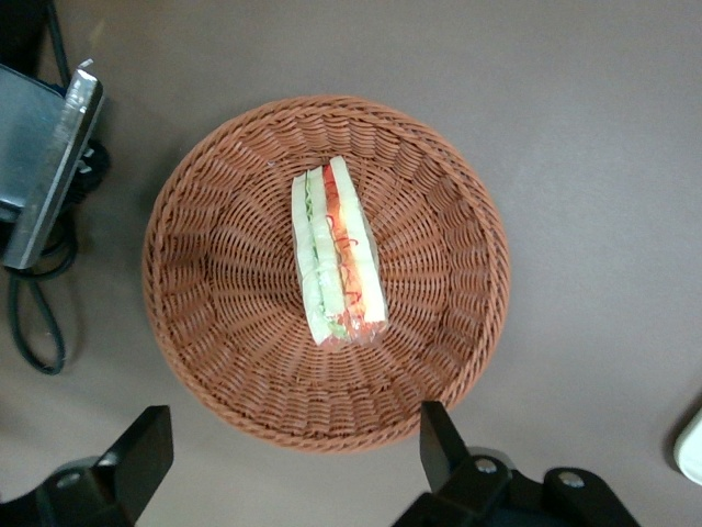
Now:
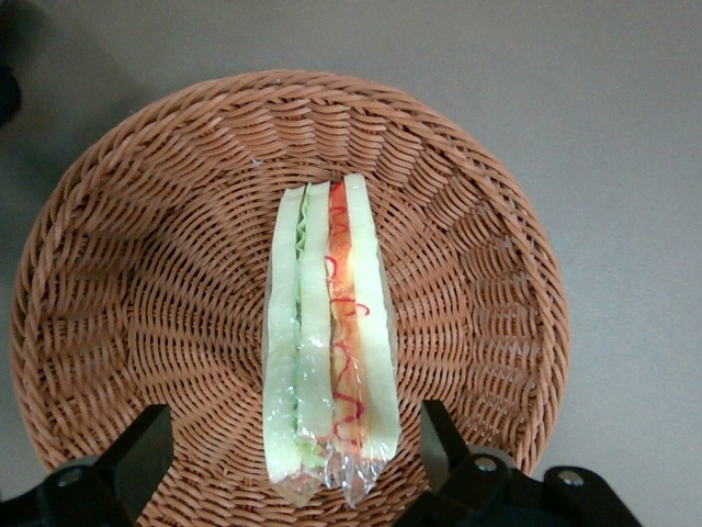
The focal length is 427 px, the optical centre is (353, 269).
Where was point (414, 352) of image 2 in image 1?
[406, 271]
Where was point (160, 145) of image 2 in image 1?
[208, 169]
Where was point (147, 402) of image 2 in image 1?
[236, 342]
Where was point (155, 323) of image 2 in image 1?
[229, 288]
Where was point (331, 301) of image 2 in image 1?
[334, 241]
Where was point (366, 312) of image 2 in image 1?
[356, 243]
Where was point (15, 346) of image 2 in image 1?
[152, 315]
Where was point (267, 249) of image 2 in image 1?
[290, 221]
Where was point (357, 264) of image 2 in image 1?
[345, 215]
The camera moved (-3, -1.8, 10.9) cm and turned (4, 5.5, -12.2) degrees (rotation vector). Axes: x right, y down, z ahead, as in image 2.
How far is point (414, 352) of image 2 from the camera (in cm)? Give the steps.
Match in image 1: (406, 271)
Lens distortion: small
Without the rotation = (406, 271) rotated by (-4, -5.5, 12.2) degrees = (360, 307)
Shift in x = 360 - 414 = -54 px
Pixels from centre = 360 - 353 = 7 px
Depth = (focal length · move right - pixels from centre · move ahead) / shift = (427 · (-3) - 7 · 10.9) / (-54) = (-1281 - 76.3) / (-54) = -1357.3 / (-54) = 25.1 cm
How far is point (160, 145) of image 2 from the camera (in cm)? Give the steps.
Match in image 1: (208, 169)
Lens distortion: small
Without the rotation = (208, 169) rotated by (-4, -5.5, 12.2) degrees = (186, 164)
Shift in x = 186 - 160 = 26 px
Pixels from centre = 186 - 353 = -167 px
Depth = (focal length · move right - pixels from centre · move ahead) / shift = (427 · (-3) - (-167) · 10.9) / 26 = (-1281 - (-1820.3)) / 26 = 539.3 / 26 = 20.7 cm
